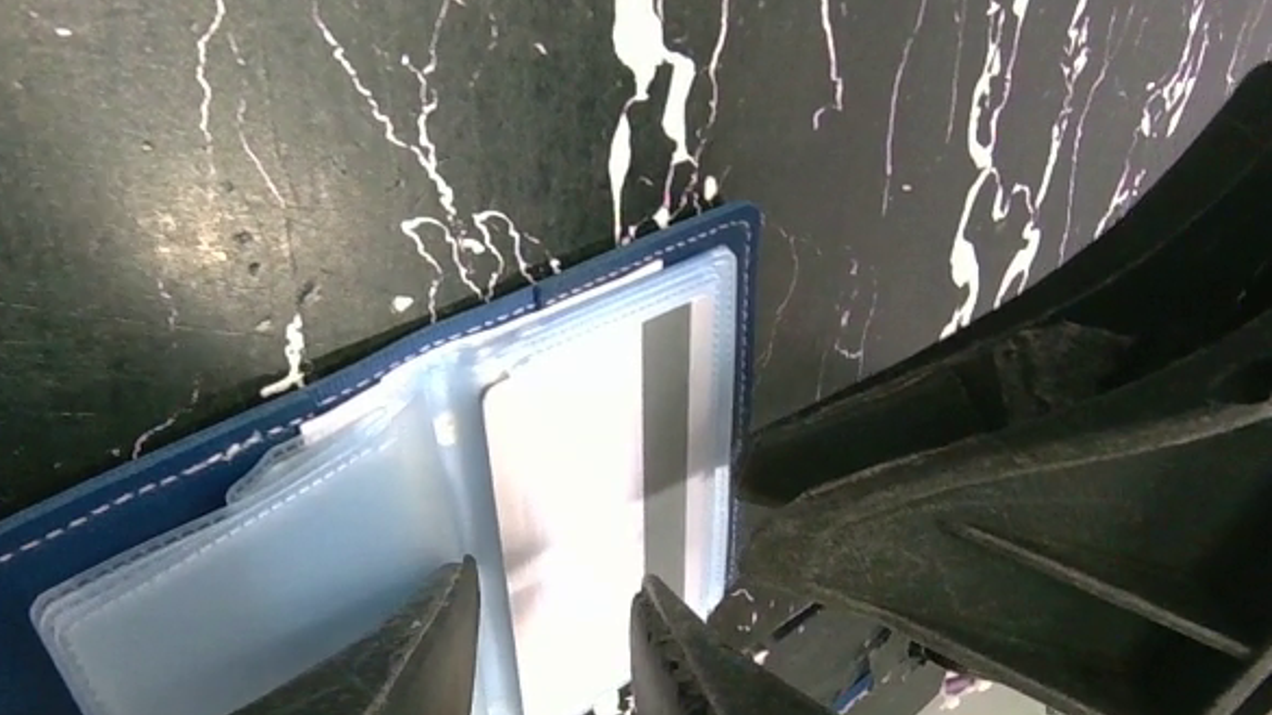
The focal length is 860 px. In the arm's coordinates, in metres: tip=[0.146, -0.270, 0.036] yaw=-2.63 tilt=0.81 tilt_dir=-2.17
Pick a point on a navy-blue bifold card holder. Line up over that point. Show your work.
Navy-blue bifold card holder: pixel (549, 433)
Spot straight below the gripper: (503, 560)
Error right in the image ≈ 0.011 m
Error up in the image ≈ 0.022 m
Image right, in the arm's axes = (cos(yaw), sin(yaw)) = (cos(-2.63), sin(-2.63)) = (-0.872, -0.490)
Image up, in the arm's axes = (-sin(yaw), cos(yaw)) = (0.490, -0.872)
Move = error right × image right + error up × image up = 0.011 × (-0.872, -0.490) + 0.022 × (0.490, -0.872) = (0.001, -0.025) m
Goal = tip + move = (0.146, -0.270) + (0.001, -0.025) = (0.147, -0.295) m
Distance to move = √(0.001² + (-0.025)²) = 0.025 m
Lined up to begin with (within 0.02 m)? 0.025 ≥ 0.02, so no
